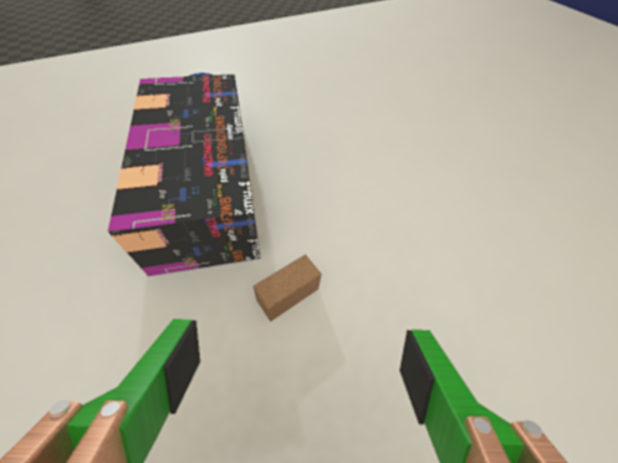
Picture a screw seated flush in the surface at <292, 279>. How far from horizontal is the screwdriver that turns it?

90 deg

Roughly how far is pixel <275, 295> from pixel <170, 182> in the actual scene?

13.0 cm

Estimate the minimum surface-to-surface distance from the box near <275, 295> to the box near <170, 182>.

3.5 cm

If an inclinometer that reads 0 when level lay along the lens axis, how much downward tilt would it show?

55 deg

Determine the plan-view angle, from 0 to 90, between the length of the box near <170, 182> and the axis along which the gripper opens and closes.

76 deg

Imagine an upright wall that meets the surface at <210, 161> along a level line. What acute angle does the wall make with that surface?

90 deg

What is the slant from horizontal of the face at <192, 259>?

90 deg

